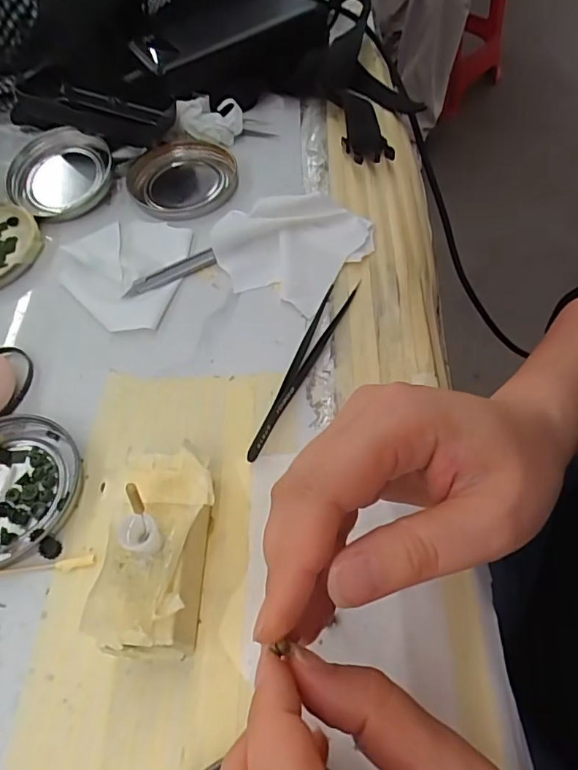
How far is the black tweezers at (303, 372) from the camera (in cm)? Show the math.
Opposite edges: (358, 283), (248, 461)
Actual span across the view ≈ 11.8 cm
Span in the image = √((358 - 248)² + (461 - 283)²) = 209 px
Focal length ≈ 510 px
Distance from the camera = focal length · actual span / span in the image = 510 · 11.8 / 209 = 28.8 cm
